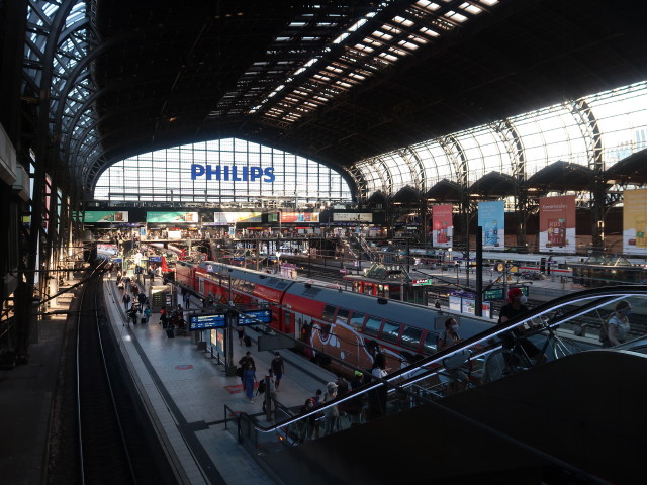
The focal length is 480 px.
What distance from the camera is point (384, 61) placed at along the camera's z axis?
39281 millimetres

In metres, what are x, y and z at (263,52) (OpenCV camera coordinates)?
(-4.08, -12.93, 32.78)

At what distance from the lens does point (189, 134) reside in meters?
63.5

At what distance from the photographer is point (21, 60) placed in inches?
498

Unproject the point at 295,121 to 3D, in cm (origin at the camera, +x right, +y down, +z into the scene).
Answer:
(-349, -1518, 6069)

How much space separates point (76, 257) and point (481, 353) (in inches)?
1690

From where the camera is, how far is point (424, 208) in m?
63.4

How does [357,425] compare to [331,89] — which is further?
[331,89]

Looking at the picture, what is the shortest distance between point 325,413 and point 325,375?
8.40 m

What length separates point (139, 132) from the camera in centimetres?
5191

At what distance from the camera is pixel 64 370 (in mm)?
18203

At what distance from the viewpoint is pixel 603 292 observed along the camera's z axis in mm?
3758

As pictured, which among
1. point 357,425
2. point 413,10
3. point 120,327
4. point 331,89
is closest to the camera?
point 357,425

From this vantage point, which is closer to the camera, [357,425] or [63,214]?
[357,425]

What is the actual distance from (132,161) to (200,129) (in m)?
11.0

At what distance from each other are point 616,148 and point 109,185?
58851 mm

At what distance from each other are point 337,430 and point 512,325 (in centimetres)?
353

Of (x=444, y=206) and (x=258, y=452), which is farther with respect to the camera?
(x=444, y=206)

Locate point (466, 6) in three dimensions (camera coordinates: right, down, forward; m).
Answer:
(8.67, -14.32, 29.30)

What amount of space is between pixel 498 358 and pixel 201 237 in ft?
178

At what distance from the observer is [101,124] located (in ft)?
146

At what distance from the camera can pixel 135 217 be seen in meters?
56.2

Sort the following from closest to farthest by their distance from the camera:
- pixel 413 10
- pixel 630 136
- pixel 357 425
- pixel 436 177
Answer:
pixel 357 425
pixel 413 10
pixel 630 136
pixel 436 177
